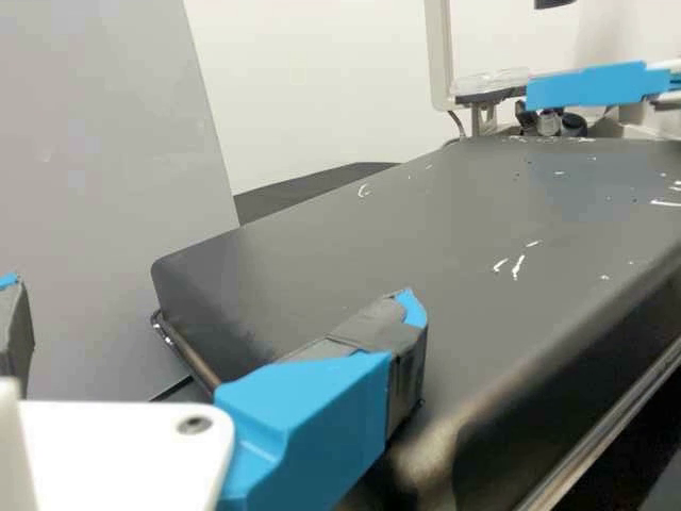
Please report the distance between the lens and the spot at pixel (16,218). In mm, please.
306 mm
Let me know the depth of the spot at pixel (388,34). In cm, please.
114.2 cm
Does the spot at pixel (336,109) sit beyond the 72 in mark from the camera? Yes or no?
no
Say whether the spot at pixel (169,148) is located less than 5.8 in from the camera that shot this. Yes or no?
no
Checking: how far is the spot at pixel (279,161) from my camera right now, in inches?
46.8 in
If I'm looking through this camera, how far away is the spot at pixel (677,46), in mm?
595 mm
